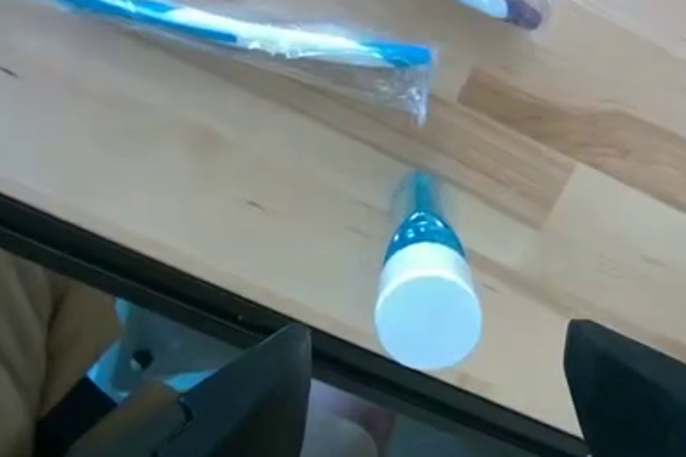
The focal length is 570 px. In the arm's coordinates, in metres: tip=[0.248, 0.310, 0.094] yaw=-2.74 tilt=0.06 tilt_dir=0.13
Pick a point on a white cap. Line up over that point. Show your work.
White cap: at (428, 304)
Going straight down, the gripper lands at: (449, 307)
Offset right in the picture ~ -0.005 m
Offset up in the picture ~ 0.001 m
Picture right, in the arm's axes = (cos(yaw), sin(yaw)) = (cos(-2.74), sin(-2.74)) = (-0.920, -0.391)
Picture up, in the arm's axes = (-sin(yaw), cos(yaw)) = (0.391, -0.920)
Move = offset right * picture right + offset up * picture up = -0.005 * (-0.920, -0.391) + 0.001 * (0.391, -0.920) = (0.005, 0.001) m
Goal = tip + move = (0.248, 0.310) + (0.005, 0.001) = (0.253, 0.311) m
Distance to move = sqrt(0.005**2 + 0.001**2) = 0.005 m
Lined up before moving (within 0.02 m)? 0.005 < 0.02, so yes
